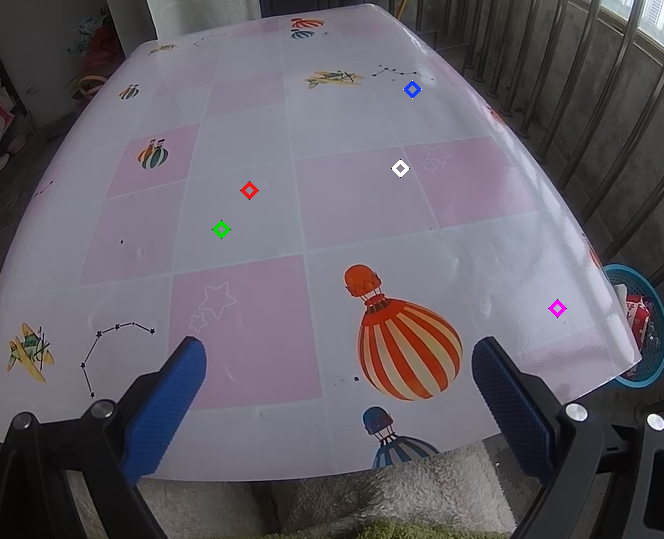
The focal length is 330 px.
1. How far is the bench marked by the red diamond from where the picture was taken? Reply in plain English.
It's 9.9 inches away.
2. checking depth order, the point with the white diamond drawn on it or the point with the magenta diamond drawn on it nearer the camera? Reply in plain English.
That's the point with the magenta diamond drawn on it.
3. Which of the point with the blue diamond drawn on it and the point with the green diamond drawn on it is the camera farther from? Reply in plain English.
That would be the point with the blue diamond drawn on it.
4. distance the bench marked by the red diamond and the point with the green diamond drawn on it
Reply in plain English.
Roughly 1.6 inches in a straight line.
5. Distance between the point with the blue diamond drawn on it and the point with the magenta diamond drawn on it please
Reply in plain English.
10.7 inches
